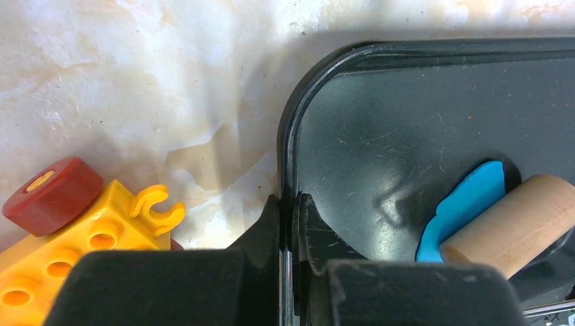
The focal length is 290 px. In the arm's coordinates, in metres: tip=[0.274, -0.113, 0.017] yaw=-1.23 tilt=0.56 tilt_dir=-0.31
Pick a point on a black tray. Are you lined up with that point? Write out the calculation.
Black tray: at (406, 111)
Where the gripper would land: (289, 196)
Error right in the picture ≈ 0.066 m
Error up in the picture ≈ 0.039 m
Picture right, in the arm's axes = (cos(yaw), sin(yaw)) = (cos(-1.23), sin(-1.23)) = (0.334, -0.942)
Picture up, in the arm's axes = (-sin(yaw), cos(yaw)) = (0.942, 0.334)
Move = error right × picture right + error up × picture up = 0.066 × (0.334, -0.942) + 0.039 × (0.942, 0.334) = (0.059, -0.049) m
Goal = tip + move = (0.274, -0.113) + (0.059, -0.049) = (0.333, -0.162) m
Distance to move = √(0.059² + (-0.049)²) = 0.077 m
Lined up (within 0.02 m)? 0.077 ≥ 0.02, so no
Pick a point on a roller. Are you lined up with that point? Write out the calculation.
Roller: at (527, 220)
Where the gripper would land: (289, 196)
Error right in the picture ≈ 0.166 m
Error up in the picture ≈ -0.040 m
Picture right, in the arm's axes = (cos(yaw), sin(yaw)) = (cos(-1.23), sin(-1.23)) = (0.334, -0.942)
Picture up, in the arm's axes = (-sin(yaw), cos(yaw)) = (0.942, 0.334)
Move = error right × picture right + error up × picture up = 0.166 × (0.334, -0.942) + (-0.040) × (0.942, 0.334) = (0.018, -0.170) m
Goal = tip + move = (0.274, -0.113) + (0.018, -0.170) = (0.292, -0.283) m
Distance to move = √(0.018² + (-0.170)²) = 0.171 m
Lined up (within 0.02 m)? 0.171 ≥ 0.02, so no
